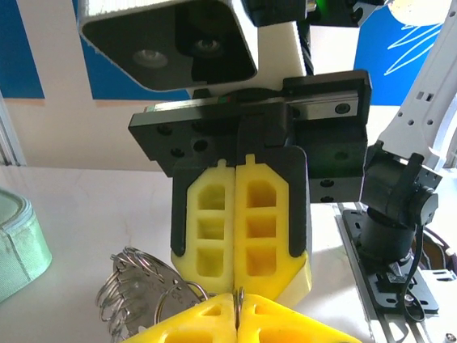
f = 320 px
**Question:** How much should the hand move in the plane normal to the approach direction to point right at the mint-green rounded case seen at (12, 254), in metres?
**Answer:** Left 0.257 m, down 0.147 m

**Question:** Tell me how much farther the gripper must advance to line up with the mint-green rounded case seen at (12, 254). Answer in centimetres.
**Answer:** 22.4 cm

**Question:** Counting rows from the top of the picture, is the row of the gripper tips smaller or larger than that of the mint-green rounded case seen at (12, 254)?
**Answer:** Larger

